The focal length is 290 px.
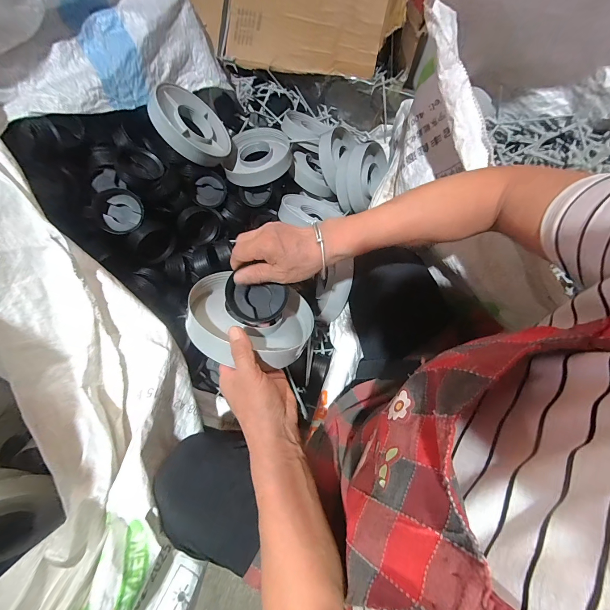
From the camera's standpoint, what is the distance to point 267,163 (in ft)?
2.12

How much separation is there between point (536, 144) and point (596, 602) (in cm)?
68.0

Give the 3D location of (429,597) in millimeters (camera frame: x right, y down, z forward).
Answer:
(66, 154, 155)

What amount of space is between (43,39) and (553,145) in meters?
0.91

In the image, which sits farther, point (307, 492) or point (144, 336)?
point (144, 336)

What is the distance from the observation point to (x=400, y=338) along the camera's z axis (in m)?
0.46

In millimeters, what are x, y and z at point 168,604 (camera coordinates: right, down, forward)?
(-162, 355, 349)

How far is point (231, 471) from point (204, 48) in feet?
2.60

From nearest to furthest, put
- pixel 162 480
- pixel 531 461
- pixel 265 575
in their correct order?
pixel 531 461 < pixel 265 575 < pixel 162 480

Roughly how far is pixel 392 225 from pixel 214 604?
82.2 centimetres

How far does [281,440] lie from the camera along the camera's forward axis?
281mm

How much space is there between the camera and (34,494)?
0.46m

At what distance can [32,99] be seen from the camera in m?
0.46

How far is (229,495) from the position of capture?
0.33 meters

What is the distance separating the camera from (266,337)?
0.36 m

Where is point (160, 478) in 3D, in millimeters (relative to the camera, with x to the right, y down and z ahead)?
(-168, 201, 340)

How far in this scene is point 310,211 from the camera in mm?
656

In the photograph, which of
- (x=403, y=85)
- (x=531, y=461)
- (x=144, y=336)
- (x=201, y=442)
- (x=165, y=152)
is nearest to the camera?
(x=531, y=461)

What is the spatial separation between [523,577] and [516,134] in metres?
0.69

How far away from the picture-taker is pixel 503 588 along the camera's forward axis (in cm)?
14.1

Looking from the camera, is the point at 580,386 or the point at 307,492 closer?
the point at 580,386

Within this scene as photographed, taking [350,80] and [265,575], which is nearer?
[265,575]

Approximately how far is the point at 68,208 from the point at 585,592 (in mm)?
693
